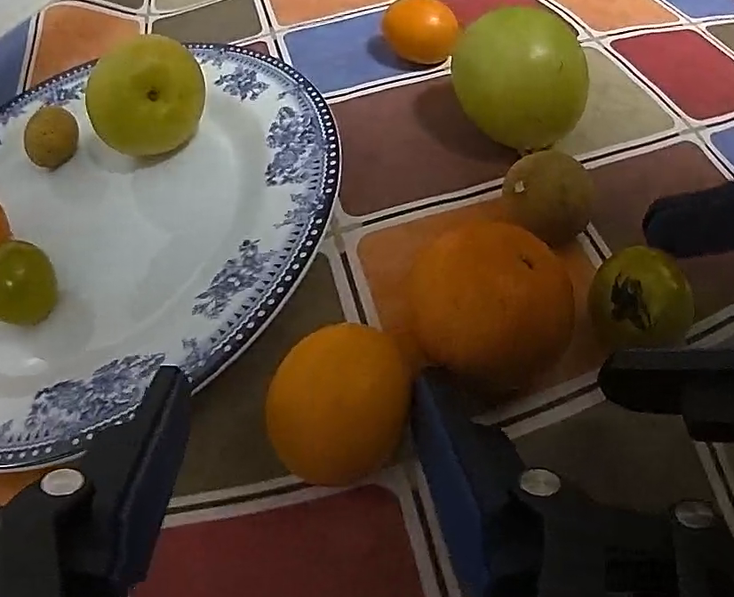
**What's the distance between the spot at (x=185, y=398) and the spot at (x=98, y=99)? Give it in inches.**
Roughly 5.1 in.

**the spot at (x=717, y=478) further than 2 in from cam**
Yes.

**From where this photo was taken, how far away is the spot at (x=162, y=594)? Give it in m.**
Roughly 0.112 m.

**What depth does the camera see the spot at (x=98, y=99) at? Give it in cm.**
Roughly 17.4 cm.

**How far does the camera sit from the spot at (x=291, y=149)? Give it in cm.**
Roughly 18.6 cm.

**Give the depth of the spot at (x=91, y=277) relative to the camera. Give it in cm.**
Roughly 17.1 cm.

